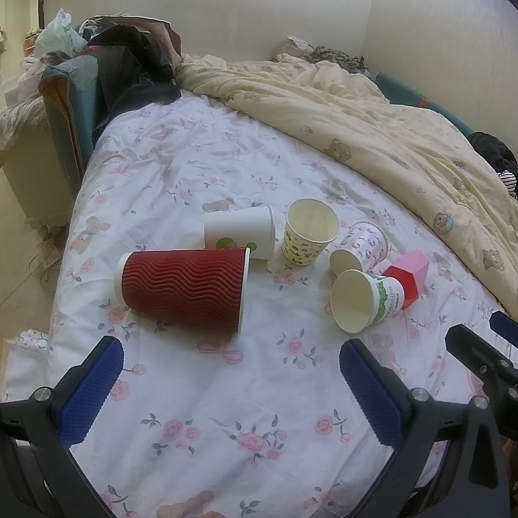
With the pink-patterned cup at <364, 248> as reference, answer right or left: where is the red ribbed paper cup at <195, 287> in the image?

left

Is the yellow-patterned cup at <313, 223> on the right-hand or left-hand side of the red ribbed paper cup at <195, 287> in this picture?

right

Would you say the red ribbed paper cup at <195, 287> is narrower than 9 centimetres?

yep

